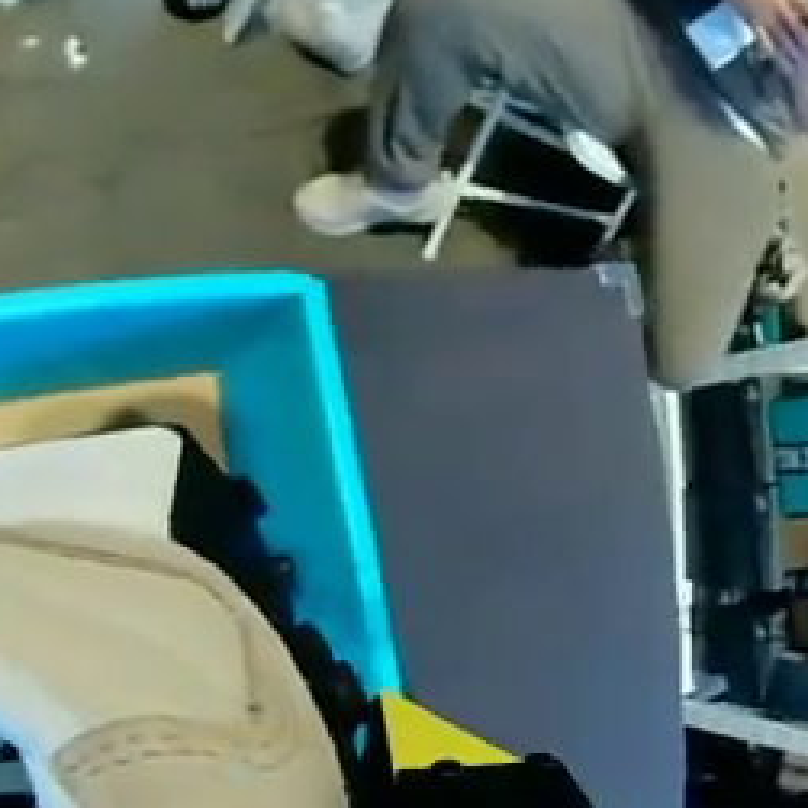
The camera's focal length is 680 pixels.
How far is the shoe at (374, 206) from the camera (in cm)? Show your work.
True span ≈ 29.0 cm
Opposite edges: (294, 206), (449, 206)
Span in the image = 449 - 294 = 155 px
Distance from the camera = focal length · true span / span in the image = 680 · 29.0 / 155 = 127.2 cm
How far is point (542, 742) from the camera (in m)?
0.404
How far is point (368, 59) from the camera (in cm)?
124.7
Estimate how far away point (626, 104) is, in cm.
84.6
